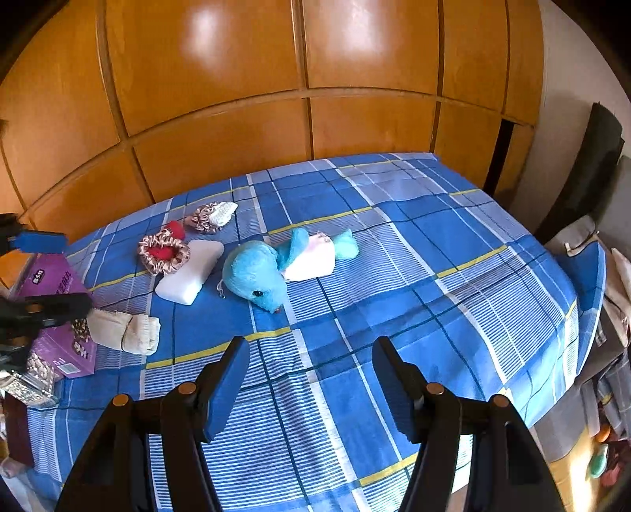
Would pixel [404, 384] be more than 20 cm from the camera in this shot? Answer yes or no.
No

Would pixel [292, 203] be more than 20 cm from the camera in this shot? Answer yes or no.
Yes

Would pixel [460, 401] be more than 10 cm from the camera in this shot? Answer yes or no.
No

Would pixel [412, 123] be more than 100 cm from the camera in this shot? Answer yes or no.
No

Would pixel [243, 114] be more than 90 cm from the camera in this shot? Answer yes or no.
No

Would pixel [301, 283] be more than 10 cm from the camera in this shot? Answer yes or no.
Yes

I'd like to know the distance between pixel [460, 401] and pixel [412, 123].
Roughly 67.5 cm

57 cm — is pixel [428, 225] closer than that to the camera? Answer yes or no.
Yes

